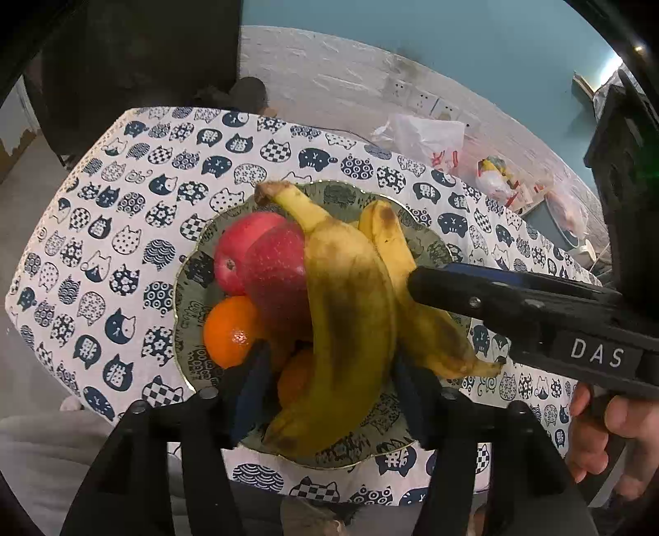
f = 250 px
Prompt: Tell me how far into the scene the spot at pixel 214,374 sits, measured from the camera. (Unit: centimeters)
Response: 16.6 cm

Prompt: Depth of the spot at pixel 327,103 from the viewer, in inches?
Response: 27.9 in

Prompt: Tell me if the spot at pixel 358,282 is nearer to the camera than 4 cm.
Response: No

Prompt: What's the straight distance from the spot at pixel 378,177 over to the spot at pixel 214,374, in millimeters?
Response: 282 mm

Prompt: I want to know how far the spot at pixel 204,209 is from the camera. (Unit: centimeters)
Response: 25.9 cm

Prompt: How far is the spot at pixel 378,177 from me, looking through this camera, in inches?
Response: 11.7 in

